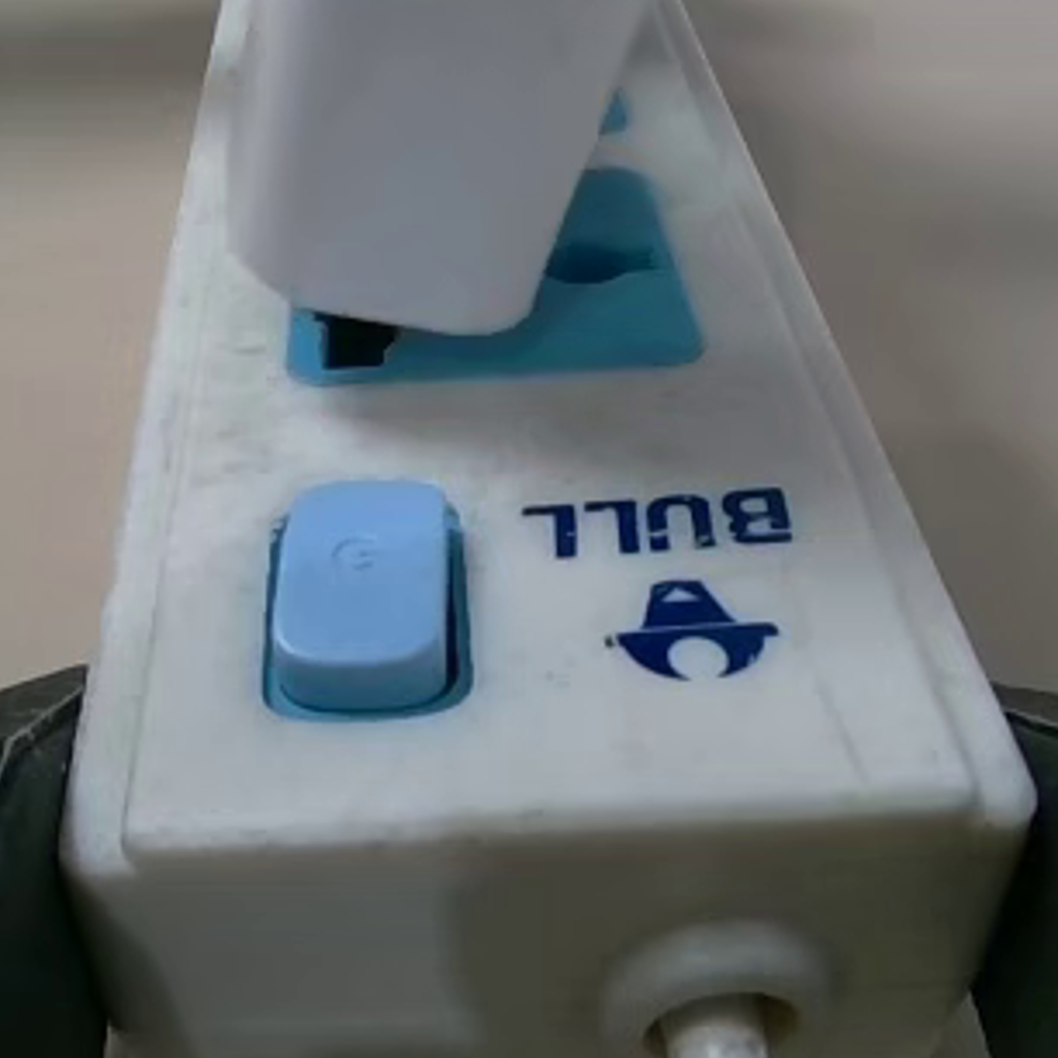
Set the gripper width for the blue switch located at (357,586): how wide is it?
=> 1.0cm
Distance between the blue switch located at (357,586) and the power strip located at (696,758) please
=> 2.2cm
